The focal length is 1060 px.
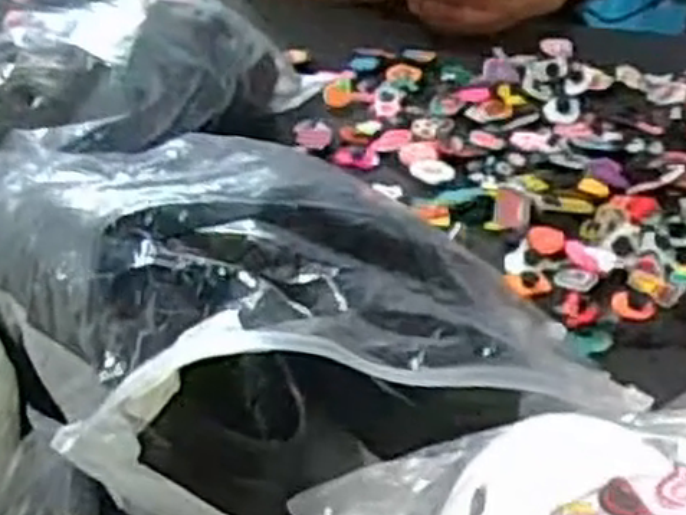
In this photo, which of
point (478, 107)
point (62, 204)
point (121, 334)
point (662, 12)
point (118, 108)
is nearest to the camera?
point (121, 334)

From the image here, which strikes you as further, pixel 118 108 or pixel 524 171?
pixel 524 171

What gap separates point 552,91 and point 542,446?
1.521 ft

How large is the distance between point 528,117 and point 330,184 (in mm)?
288

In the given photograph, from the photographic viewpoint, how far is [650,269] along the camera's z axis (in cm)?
64.1

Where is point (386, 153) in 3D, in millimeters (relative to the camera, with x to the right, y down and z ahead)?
(29, -72, 736)

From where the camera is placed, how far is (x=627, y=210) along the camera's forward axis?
0.691 meters

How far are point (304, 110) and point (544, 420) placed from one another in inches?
16.09

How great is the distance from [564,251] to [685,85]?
27.5 cm

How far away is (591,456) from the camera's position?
0.407m

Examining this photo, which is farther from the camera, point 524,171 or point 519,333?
point 524,171

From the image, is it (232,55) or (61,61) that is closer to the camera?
(61,61)

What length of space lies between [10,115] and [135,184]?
127 millimetres

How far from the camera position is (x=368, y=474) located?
0.442 meters

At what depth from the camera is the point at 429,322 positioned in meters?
0.456

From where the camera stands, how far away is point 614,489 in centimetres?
39.4

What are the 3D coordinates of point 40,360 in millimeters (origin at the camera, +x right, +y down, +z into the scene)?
(-131, 45, 449)

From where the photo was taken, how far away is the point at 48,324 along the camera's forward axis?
1.447 ft

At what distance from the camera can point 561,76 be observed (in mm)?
843

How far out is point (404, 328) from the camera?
0.450 m

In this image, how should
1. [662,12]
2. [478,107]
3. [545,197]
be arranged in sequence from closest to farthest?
[545,197] < [478,107] < [662,12]

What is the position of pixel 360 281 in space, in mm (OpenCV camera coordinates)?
(7, 10, 460)

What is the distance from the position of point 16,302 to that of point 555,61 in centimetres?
54.4
